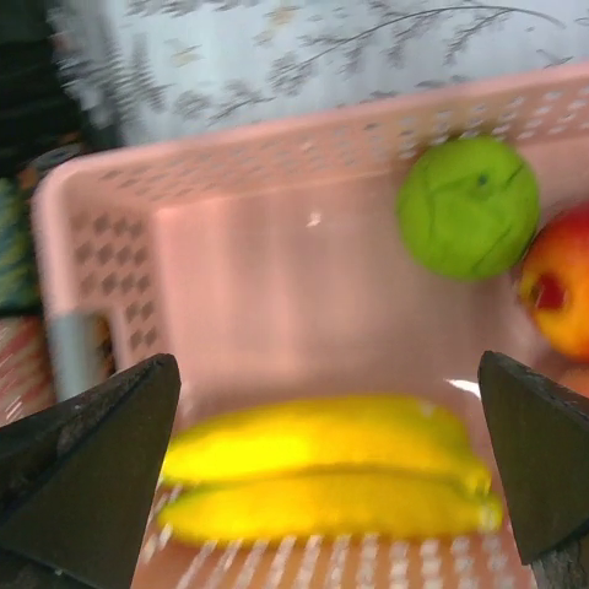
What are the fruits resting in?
They are resting in a pink plastic basket with small holes in its sides.
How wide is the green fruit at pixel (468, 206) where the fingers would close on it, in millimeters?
It's about 62 millimeters across.
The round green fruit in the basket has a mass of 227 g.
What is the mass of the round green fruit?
227 g
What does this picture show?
It shows a pink basket holding two yellow bananas, a round green fruit and a red and yellow fruit, with dark gripper fingers reaching in at the bottom corners.
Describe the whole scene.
A pink plastic basket is seen from above, with two bananas lying side by side near the gripper and a green fruit next to a red and yellow one on the right. Behind the basket is a pale surface with a grey leafy branch pattern, and there are dark and colourful blurry items on the left. Two dark gripper fingers come in from the bottom corners.
